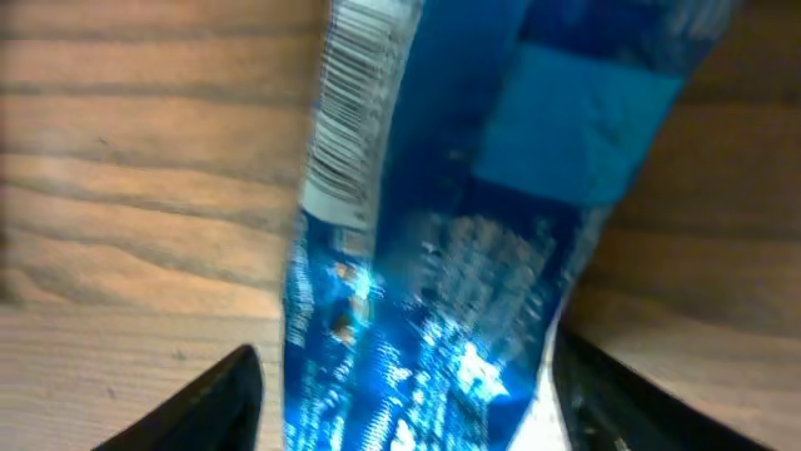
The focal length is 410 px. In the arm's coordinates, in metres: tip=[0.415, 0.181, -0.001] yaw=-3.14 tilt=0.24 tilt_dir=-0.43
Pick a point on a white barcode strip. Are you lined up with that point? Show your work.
White barcode strip: pixel (344, 125)
Spot straight below the gripper: (396, 373)
Error right in the image ~ -0.010 m
Error up in the image ~ 0.057 m
Image right, in the arm's axes = (cos(yaw), sin(yaw)) = (cos(-3.14), sin(-3.14)) = (-1.000, -0.002)
Image up, in the arm's axes = (-sin(yaw), cos(yaw)) = (0.002, -1.000)
Move = error right * image right + error up * image up = -0.010 * (-1.000, -0.002) + 0.057 * (0.002, -1.000) = (0.010, -0.057) m
New position = tip + move = (0.415, 0.181) + (0.010, -0.057) = (0.425, 0.124) m
Distance to move = sqrt(0.010**2 + (-0.057)**2) = 0.058 m
Lined up (within 0.02 m)? 0.058 >= 0.02, so no
